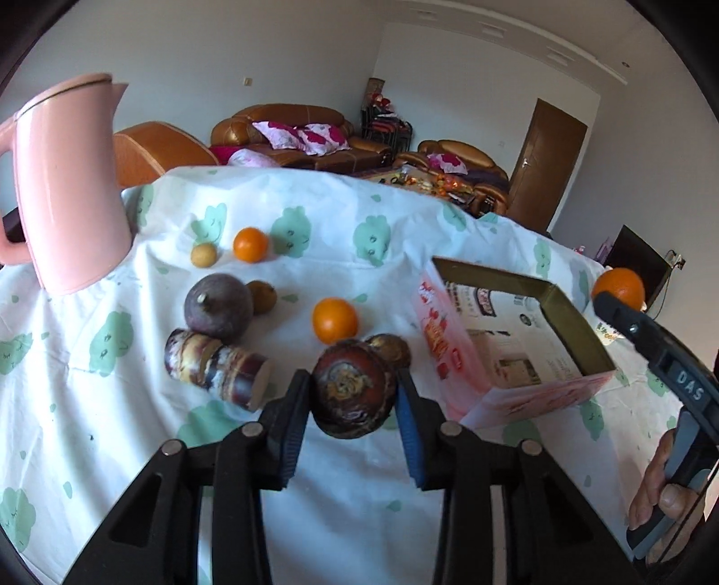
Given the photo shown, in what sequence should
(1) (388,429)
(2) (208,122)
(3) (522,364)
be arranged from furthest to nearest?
(2) (208,122)
(3) (522,364)
(1) (388,429)

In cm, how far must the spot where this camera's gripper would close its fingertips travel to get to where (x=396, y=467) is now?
6.6

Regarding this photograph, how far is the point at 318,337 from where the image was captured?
0.656 ft

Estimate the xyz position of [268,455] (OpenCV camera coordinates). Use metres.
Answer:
(-0.024, 0.042, 0.068)

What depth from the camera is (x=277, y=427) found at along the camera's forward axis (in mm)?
77

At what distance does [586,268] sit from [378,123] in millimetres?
3946

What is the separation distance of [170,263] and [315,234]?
16.2 cm

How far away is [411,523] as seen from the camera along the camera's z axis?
116 mm

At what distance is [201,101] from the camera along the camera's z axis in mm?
1620

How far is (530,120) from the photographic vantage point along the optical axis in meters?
2.738

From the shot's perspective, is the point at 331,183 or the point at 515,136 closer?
the point at 331,183

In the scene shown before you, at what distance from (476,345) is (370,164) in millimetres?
3170

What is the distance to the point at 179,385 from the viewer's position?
0.148 m

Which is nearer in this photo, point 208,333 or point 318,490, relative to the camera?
point 318,490

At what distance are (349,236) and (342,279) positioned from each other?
0.062 m

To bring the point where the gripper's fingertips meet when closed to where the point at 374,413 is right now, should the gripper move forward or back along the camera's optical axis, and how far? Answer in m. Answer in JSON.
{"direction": "back", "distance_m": 0.033}

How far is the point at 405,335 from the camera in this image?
0.751 ft

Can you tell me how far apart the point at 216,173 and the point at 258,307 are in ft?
0.685

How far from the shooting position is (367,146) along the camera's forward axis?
3079mm

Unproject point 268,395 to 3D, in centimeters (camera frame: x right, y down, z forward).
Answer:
(-5.3, 5.5, 16.4)

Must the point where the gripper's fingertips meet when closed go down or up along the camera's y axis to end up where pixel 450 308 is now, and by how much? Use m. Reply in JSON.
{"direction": "up", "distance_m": 0.034}

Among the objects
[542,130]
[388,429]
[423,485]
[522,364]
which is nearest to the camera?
[423,485]

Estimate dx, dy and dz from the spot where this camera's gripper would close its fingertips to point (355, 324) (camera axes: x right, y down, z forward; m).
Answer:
(0.003, -0.023, 0.069)

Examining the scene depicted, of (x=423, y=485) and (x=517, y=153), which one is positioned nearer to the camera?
(x=423, y=485)

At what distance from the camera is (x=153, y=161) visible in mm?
741

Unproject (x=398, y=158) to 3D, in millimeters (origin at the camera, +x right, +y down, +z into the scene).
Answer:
(608, -1945, 3161)

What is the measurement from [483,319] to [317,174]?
25.7 centimetres
